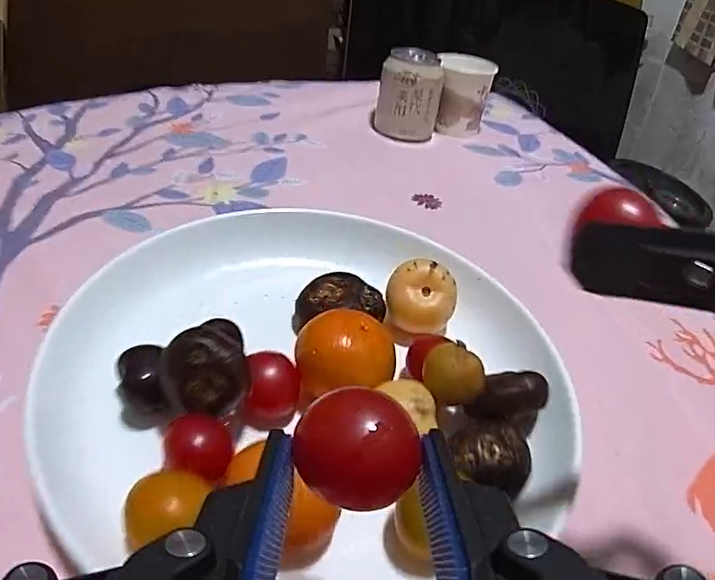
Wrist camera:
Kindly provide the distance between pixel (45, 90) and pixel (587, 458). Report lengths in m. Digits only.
1.340
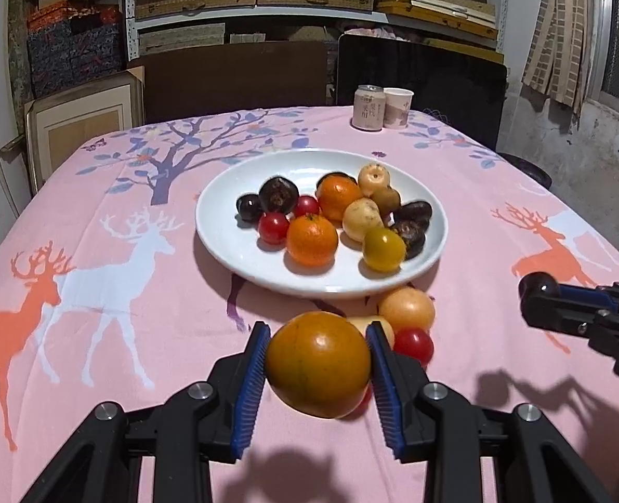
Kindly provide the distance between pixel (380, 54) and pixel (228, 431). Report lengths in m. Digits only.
1.505
